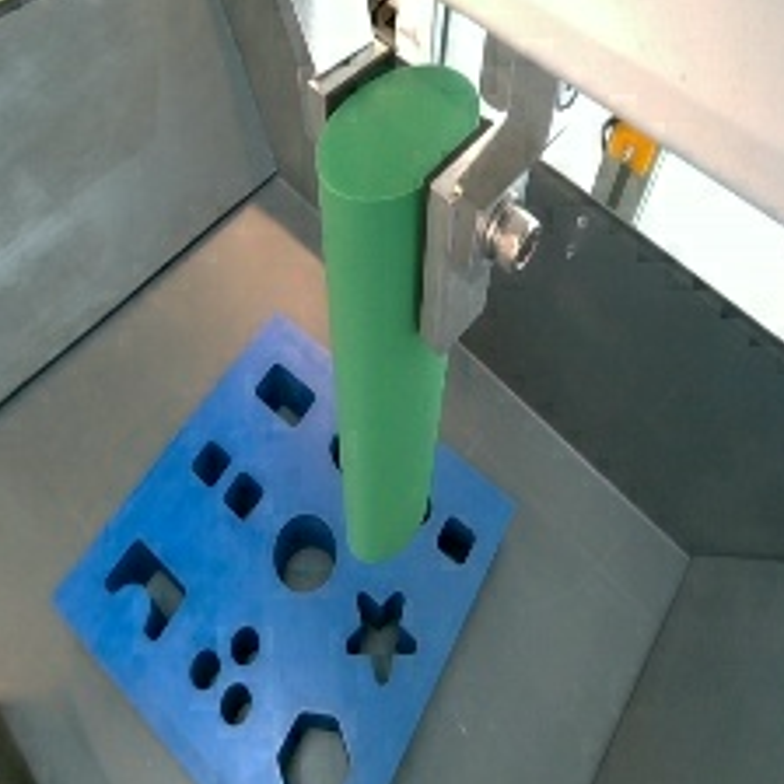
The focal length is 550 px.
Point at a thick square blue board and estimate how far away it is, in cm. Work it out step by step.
Position in the image: (222, 558)
Endpoints: (145, 480), (424, 702)
Apparent span = √((424 − 145)² + (702 − 480)²) = 357 px
Physical span ≈ 22.6 cm
Distance from the camera = focal length × physical span / apparent span = 550 × 22.6 / 357 = 34.8 cm
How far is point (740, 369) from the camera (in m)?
0.360
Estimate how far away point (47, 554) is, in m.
0.420
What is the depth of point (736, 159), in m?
0.067
